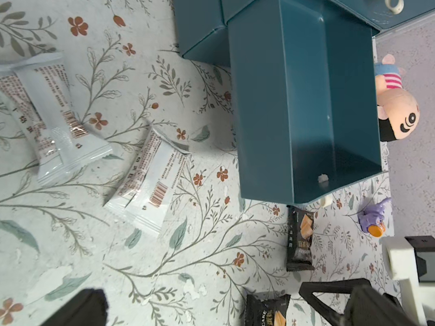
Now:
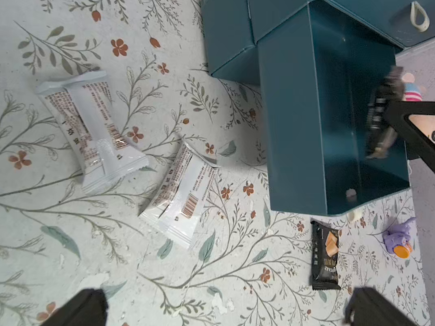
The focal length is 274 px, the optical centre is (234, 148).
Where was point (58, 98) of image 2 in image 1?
[6, 82]
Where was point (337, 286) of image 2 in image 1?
[311, 266]
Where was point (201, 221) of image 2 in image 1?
[172, 208]
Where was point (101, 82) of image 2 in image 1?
[57, 64]
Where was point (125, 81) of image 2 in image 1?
[86, 64]
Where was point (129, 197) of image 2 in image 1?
[92, 186]
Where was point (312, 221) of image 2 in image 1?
[287, 205]
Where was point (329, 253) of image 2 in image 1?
[304, 235]
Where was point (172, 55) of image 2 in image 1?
[139, 35]
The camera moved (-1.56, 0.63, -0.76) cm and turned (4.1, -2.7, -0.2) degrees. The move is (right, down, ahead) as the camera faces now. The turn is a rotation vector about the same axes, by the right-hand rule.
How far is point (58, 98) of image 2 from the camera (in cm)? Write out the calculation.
Match in image 1: (6, 82)
Lens distortion: small
Without the rotation = (6, 82) rotated by (-4.1, 2.7, 0.2) degrees = (30, 104)
Parallax in x = 30 - 58 = -28 px
Pixels from centre = 30 - 234 = -204 px
Depth = (focal length * move right - pixels from centre * move ahead) / parallax = (274 * (-1.56) - (-204) * (-0.76)) / (-28) = (-427.44 - 155.04) / (-28) = -582.48 / (-28) = 20.8 cm
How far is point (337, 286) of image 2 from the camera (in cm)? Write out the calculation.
Match in image 1: (311, 266)
Lens distortion: small, but non-square pixels can throw off triangulation
Depth ~ 37.9 cm
